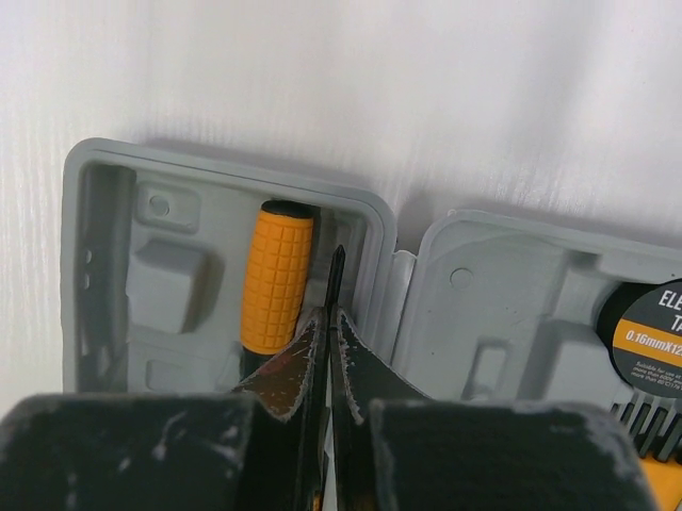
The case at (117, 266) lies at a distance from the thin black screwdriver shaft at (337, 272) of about 97 millimetres.
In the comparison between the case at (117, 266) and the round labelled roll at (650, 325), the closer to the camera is the round labelled roll.
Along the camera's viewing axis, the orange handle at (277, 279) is 155 millimetres out.
